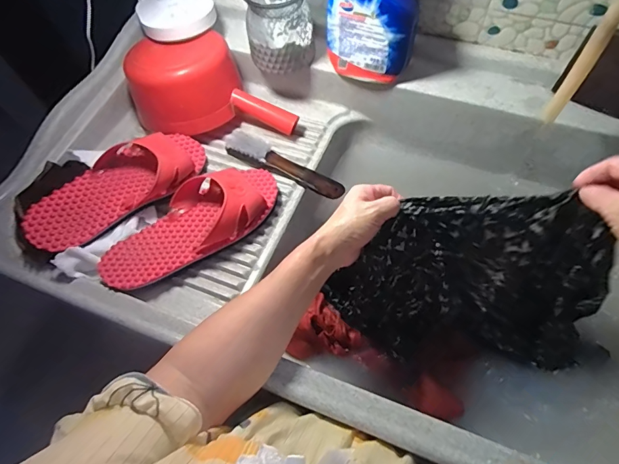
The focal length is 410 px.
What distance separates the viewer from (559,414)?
530 millimetres

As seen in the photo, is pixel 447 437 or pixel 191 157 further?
pixel 191 157

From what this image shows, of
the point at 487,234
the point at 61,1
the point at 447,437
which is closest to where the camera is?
the point at 447,437

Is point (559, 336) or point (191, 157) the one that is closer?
point (559, 336)

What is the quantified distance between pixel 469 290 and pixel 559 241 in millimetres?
120

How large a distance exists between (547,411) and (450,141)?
42.6 centimetres

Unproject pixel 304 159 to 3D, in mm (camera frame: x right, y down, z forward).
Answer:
(-8, -117, 655)

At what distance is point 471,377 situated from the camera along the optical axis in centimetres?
56.7

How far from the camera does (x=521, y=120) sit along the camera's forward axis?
1.969 ft

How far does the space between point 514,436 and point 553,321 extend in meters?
0.158

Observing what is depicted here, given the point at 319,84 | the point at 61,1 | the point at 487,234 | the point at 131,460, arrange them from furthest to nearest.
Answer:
1. the point at 319,84
2. the point at 61,1
3. the point at 487,234
4. the point at 131,460

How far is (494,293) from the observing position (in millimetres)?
516

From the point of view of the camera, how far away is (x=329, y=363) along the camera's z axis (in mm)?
578

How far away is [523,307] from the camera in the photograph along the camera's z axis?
537 mm

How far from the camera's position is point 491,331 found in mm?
562

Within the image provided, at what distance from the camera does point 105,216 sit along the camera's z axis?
1.802 feet

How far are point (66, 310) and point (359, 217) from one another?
1.131 metres

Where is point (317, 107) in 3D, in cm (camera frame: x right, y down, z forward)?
(1.4, -21.9, 71.1)

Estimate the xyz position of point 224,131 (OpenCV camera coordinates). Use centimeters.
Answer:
(-14.0, -16.6, 67.1)

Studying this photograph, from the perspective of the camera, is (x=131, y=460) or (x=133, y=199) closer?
(x=131, y=460)

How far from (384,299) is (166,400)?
298 millimetres

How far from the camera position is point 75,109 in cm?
63.5

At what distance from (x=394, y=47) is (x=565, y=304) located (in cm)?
41.1
